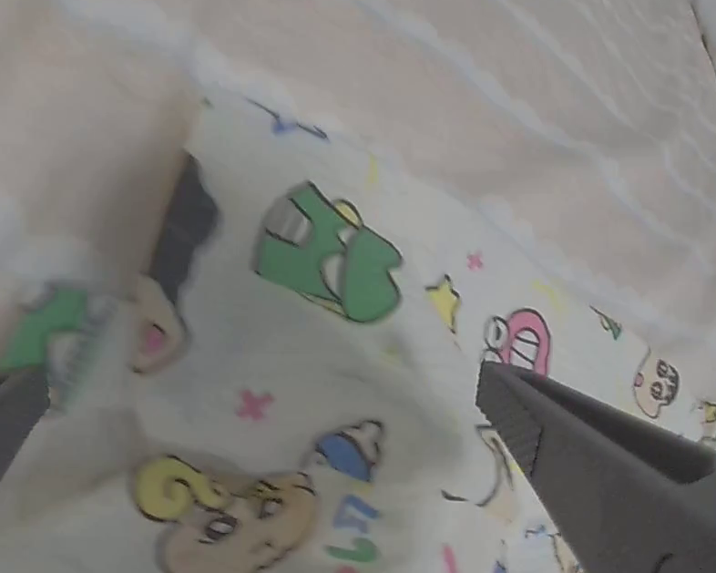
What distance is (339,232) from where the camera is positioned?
0.515 ft

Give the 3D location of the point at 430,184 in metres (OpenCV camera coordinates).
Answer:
(0.029, -0.039, 0.185)

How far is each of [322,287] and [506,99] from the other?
155 mm

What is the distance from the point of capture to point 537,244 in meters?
0.224

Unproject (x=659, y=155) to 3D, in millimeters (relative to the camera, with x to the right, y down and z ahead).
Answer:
(267, -96, 378)

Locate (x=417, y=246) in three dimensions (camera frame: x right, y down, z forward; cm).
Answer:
(2.2, -1.4, 17.8)

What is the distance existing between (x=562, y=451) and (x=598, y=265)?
0.675 ft

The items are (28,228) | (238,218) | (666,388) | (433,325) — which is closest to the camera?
(28,228)

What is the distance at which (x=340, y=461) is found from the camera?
14.2 centimetres

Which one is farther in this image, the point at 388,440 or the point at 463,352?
the point at 463,352

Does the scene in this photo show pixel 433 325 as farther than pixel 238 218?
Yes

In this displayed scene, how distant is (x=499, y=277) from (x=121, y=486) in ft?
0.520

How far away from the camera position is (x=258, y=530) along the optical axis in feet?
0.400

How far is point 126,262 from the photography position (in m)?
0.117

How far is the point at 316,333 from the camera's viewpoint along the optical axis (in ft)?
0.481

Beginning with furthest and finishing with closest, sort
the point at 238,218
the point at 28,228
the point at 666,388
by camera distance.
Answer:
the point at 666,388 > the point at 238,218 > the point at 28,228

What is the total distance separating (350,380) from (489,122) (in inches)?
5.54

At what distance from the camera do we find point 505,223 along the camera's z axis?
21.0 centimetres

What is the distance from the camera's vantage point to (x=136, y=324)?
4.62 inches

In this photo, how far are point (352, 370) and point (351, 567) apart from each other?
5.8 cm

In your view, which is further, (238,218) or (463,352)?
(463,352)

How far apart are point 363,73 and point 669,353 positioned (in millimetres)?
284

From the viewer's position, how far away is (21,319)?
0.100 meters
